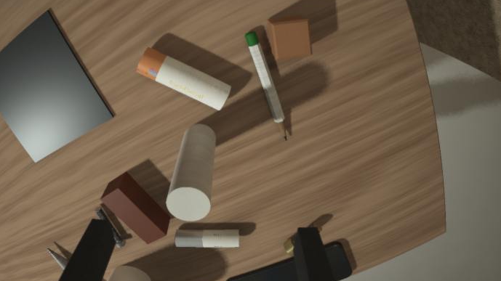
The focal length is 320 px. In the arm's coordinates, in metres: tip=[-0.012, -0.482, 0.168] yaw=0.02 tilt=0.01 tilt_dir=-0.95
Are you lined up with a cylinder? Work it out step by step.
Cylinder: pixel (193, 175)
Going straight down, the gripper lands at: (216, 103)
Gap right in the image ≈ -0.011 m
Gap up in the image ≈ -0.019 m
Image right, in the arm's axes = (cos(yaw), sin(yaw)) = (cos(0.02), sin(0.02)) = (1.000, 0.020)
Image up, in the arm's axes = (-sin(yaw), cos(yaw)) = (-0.020, 1.000)
Move = gap right * image right + gap up * image up = -0.011 * (1.000, 0.020) + (-0.019) * (-0.020, 1.000) = (-0.011, -0.019) m
New position = tip + move = (-0.012, -0.482) + (-0.011, -0.019) = (-0.023, -0.501) m
Length of the move = sqrt((-0.011)^2 + (-0.019)^2) = 0.022 m
Lined up (within 0.02 m)? 0.022 >= 0.02, so no
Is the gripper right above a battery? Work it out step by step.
Battery: pixel (183, 78)
Going straight down, the gripper lands at: (216, 103)
Gap right in the image ≈ -0.022 m
Gap up in the image ≈ 0.027 m
Image right, in the arm's axes = (cos(yaw), sin(yaw)) = (cos(0.02), sin(0.02)) = (1.000, 0.020)
Image up, in the arm's axes = (-sin(yaw), cos(yaw)) = (-0.020, 1.000)
Move = gap right * image right + gap up * image up = -0.022 * (1.000, 0.020) + 0.027 * (-0.020, 1.000) = (-0.023, 0.027) m
New position = tip + move = (-0.012, -0.482) + (-0.023, 0.027) = (-0.035, -0.455) m
Length of the move = sqrt((-0.023)^2 + 0.027^2) = 0.035 m
Lined up (within 0.02 m)? 0.035 >= 0.02, so no
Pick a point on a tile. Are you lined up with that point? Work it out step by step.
Tile: pixel (43, 89)
Going straight down, the gripper lands at: (216, 103)
Gap right in the image ≈ -0.154 m
Gap up in the image ≈ 0.016 m
Image right, in the arm's axes = (cos(yaw), sin(yaw)) = (cos(0.02), sin(0.02)) = (1.000, 0.020)
Image up, in the arm's axes = (-sin(yaw), cos(yaw)) = (-0.020, 1.000)
Move = gap right * image right + gap up * image up = -0.154 * (1.000, 0.020) + 0.016 * (-0.020, 1.000) = (-0.154, 0.013) m
New position = tip + move = (-0.012, -0.482) + (-0.154, 0.013) = (-0.166, -0.469) m
Length of the move = sqrt((-0.154)^2 + 0.013^2) = 0.155 m
Lined up (within 0.02 m)? 0.155 >= 0.02, so no
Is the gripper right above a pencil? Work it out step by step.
Pencil: pixel (266, 80)
Going straight down, the gripper lands at: (216, 103)
Gap right in the image ≈ 0.038 m
Gap up in the image ≈ 0.023 m
Image right, in the arm's axes = (cos(yaw), sin(yaw)) = (cos(0.02), sin(0.02)) = (1.000, 0.020)
Image up, in the arm's axes = (-sin(yaw), cos(yaw)) = (-0.020, 1.000)
Move = gap right * image right + gap up * image up = 0.038 * (1.000, 0.020) + 0.023 * (-0.020, 1.000) = (0.038, 0.024) m
New position = tip + move = (-0.012, -0.482) + (0.038, 0.024) = (0.026, -0.458) m
Length of the move = sqrt(0.038^2 + 0.024^2) = 0.045 m
Lined up (within 0.02 m)? 0.045 >= 0.02, so no
